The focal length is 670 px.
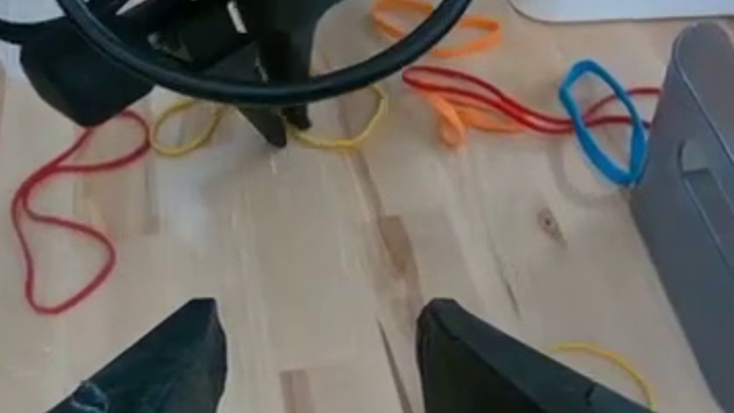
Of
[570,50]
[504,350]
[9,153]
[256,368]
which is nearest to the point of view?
[504,350]

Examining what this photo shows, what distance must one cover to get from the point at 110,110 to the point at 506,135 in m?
0.189

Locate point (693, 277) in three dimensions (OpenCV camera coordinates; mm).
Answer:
(118, 26, 264)

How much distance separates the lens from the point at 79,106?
23.8 cm

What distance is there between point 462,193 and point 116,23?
0.169 metres

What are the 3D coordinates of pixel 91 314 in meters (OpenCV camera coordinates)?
(-0.121, 0.048, 0.281)

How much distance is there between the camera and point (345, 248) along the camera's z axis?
30.1cm

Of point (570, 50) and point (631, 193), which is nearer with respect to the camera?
point (631, 193)

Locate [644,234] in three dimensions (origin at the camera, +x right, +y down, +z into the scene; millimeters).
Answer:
(115, 12, 302)

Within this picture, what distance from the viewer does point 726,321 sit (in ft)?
0.802

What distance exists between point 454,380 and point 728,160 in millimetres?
173

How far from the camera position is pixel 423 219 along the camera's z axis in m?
0.310

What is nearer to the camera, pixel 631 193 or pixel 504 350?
pixel 504 350

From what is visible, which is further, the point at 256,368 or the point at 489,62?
the point at 489,62

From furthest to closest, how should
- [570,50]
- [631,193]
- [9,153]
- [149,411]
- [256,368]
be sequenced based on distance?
[570,50]
[9,153]
[631,193]
[256,368]
[149,411]

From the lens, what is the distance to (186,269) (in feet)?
0.968

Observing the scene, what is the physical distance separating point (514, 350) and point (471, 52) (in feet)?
1.003

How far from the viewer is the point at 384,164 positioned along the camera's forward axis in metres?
0.331

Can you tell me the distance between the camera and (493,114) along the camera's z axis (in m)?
0.346

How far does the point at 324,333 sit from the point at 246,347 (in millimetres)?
33

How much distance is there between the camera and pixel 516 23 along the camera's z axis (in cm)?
38.9

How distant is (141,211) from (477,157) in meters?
0.163

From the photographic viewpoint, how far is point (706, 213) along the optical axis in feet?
0.815
